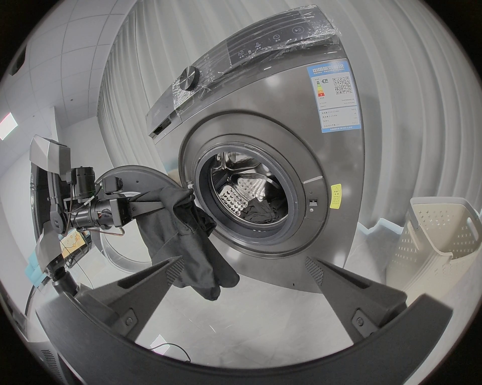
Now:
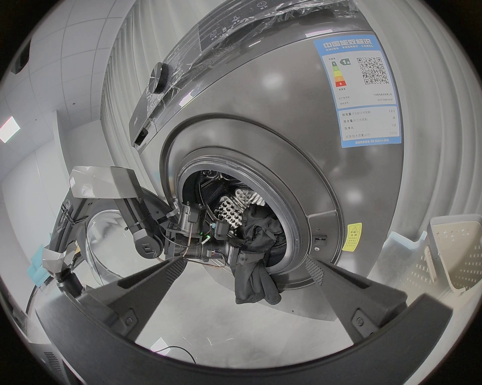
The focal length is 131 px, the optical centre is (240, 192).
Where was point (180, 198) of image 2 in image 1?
[196, 180]
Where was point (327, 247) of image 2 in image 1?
[319, 207]
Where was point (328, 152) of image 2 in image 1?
[313, 135]
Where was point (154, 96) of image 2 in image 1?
[183, 92]
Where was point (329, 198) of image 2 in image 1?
[317, 168]
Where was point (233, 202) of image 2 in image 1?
[235, 190]
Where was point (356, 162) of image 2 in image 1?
[331, 141]
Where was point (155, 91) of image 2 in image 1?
[187, 89]
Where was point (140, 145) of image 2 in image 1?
[158, 135]
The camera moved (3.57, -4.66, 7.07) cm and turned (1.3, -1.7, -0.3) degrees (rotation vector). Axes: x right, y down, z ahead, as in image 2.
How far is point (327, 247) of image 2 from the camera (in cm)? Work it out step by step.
Match in image 1: (319, 207)
Lens distortion: too large to triangulate
Depth by eye ≈ 17.0 cm
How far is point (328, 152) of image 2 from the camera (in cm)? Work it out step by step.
Match in image 1: (313, 135)
Lens distortion: too large to triangulate
Depth by eye ≈ 11.4 cm
